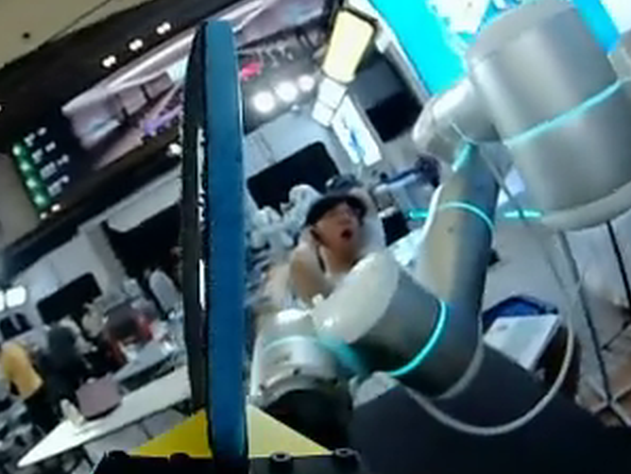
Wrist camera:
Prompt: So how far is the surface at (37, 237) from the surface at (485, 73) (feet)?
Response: 23.1

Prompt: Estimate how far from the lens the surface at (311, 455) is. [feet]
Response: 0.3

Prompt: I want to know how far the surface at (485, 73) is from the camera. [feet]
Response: 1.0

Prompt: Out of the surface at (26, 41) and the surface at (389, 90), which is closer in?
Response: surface at (26, 41)

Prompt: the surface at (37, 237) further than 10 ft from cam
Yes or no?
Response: Yes.

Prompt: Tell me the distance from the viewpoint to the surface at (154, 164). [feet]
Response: 20.9

